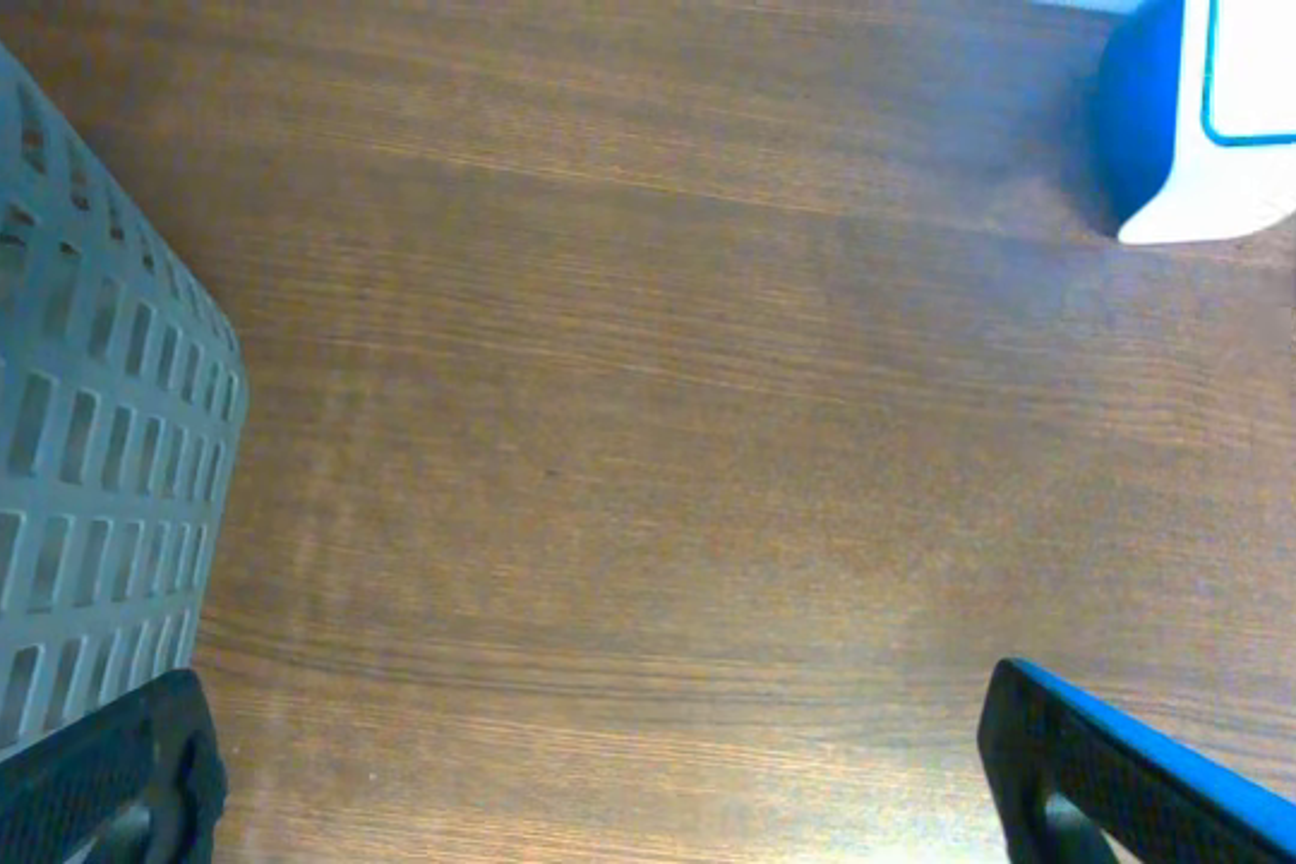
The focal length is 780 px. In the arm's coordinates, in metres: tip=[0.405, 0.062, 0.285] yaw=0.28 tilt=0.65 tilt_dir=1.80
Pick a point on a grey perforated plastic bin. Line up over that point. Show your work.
Grey perforated plastic bin: at (42, 385)
Spot straight below the gripper: (575, 615)
Gap right in the picture ≈ -0.149 m
Gap up in the picture ≈ 0.067 m
Picture right, in the arm's axes = (cos(yaw), sin(yaw)) = (cos(0.28), sin(0.28)) = (0.961, 0.276)
Picture up, in the arm's axes = (-sin(yaw), cos(yaw)) = (-0.276, 0.961)
Move = gap right * picture right + gap up * picture up = -0.149 * (0.961, 0.276) + 0.067 * (-0.276, 0.961) = (-0.162, 0.023) m
Goal = tip + move = (0.405, 0.062) + (-0.162, 0.023) = (0.243, 0.085) m
Distance to move = sqrt((-0.162)^2 + 0.023^2) = 0.164 m
Lined up before the move (within 0.02 m)? 0.164 >= 0.02, so no
